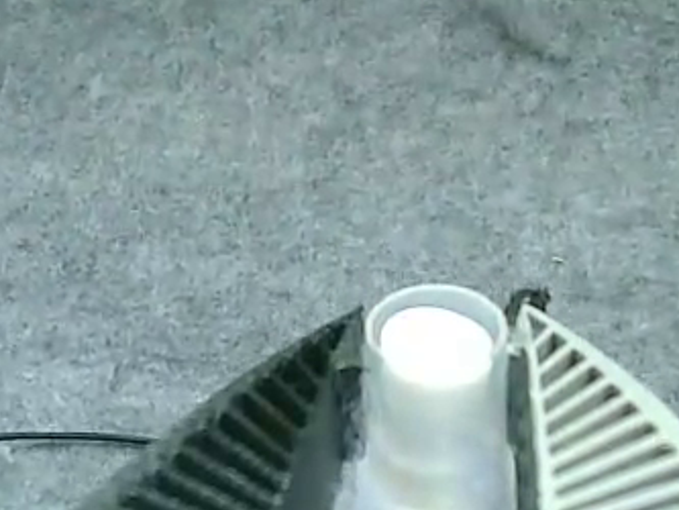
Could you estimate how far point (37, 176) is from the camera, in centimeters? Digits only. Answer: 28
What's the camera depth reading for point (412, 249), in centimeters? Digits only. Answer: 24
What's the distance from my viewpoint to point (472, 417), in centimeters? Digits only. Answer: 13
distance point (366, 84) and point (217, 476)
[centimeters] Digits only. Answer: 18
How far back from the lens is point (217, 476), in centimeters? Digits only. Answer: 10
